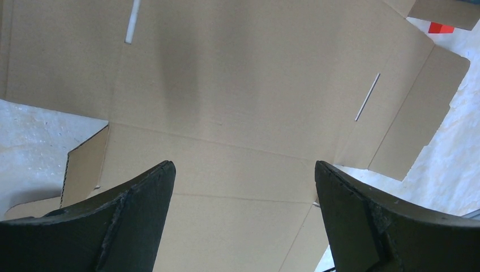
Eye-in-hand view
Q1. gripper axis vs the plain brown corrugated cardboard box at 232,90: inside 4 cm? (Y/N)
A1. Y

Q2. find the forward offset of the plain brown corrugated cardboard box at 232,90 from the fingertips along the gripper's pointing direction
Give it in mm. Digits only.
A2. 90

